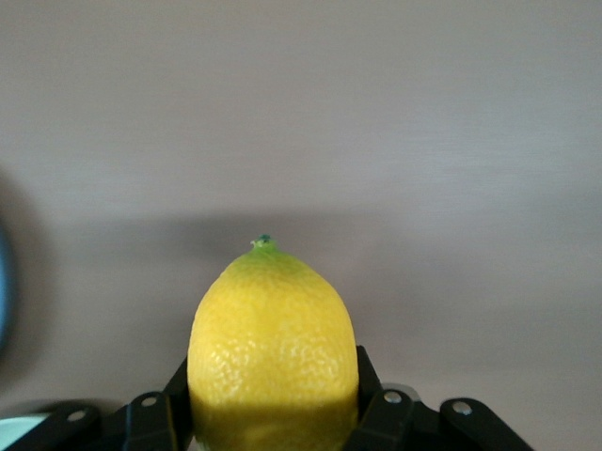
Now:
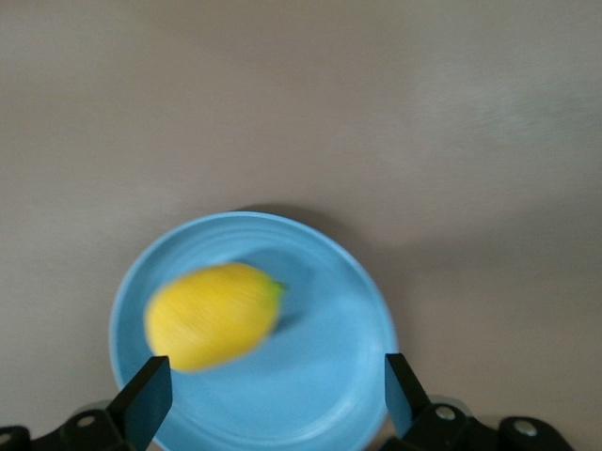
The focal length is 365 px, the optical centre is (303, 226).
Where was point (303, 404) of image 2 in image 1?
out of view
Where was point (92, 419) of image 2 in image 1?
on the gripper
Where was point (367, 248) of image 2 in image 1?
[10, 204]
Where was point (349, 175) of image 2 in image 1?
[3, 128]
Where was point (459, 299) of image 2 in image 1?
[85, 275]
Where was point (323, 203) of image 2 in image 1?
out of view
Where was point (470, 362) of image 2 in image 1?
[88, 341]
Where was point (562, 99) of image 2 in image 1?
[196, 98]
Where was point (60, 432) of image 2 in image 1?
on the gripper
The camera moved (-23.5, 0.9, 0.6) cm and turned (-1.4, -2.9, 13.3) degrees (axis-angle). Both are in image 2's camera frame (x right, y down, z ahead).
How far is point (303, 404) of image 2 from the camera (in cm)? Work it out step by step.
Same point in image 1: out of view, so can't triangulate
Depth ≈ 26.3 cm
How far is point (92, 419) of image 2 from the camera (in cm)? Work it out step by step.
Same point in image 1: it moves with the camera, so can't triangulate
Depth ≈ 10.3 cm
